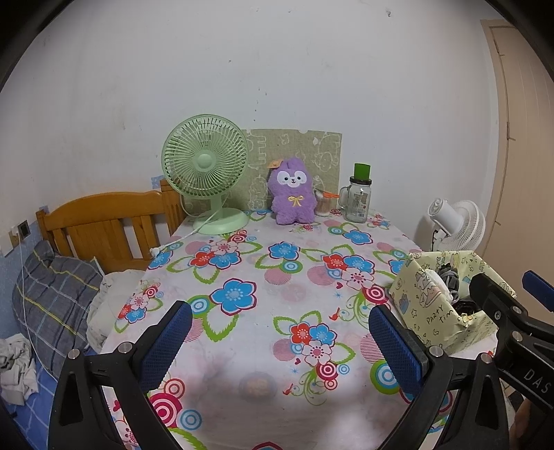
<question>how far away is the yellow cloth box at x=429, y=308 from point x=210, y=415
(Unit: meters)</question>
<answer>approx. 0.307 meters</answer>
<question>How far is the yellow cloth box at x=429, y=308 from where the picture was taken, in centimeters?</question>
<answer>approx. 22.6 centimeters</answer>
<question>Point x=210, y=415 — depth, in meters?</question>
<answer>approx. 0.174 meters</answer>
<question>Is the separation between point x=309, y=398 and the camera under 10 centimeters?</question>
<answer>no</answer>
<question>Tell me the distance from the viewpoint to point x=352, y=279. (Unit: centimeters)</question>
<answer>approx. 40.4 centimeters</answer>
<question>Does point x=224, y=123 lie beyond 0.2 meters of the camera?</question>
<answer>yes</answer>
